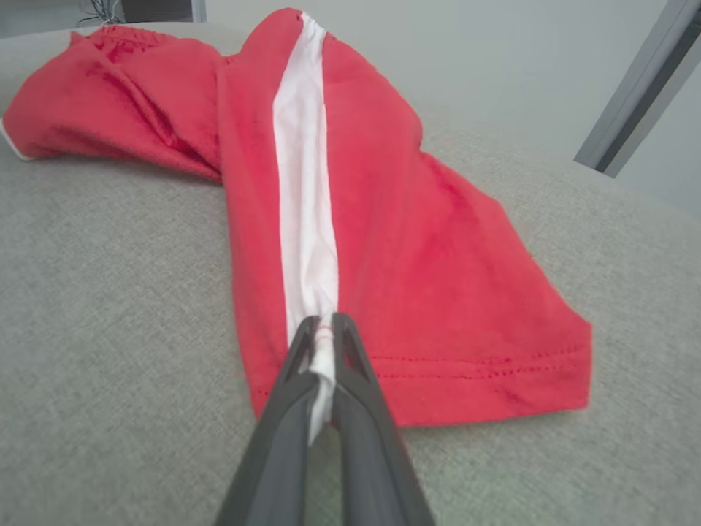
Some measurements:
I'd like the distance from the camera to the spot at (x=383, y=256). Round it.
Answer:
About 14cm.
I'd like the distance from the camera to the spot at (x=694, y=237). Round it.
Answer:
About 25cm.
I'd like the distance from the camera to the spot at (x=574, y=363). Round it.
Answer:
About 13cm.
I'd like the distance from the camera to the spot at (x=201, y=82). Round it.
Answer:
About 21cm.
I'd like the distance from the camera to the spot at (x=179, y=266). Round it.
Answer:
About 14cm.
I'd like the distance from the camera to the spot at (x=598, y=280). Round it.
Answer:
About 18cm.
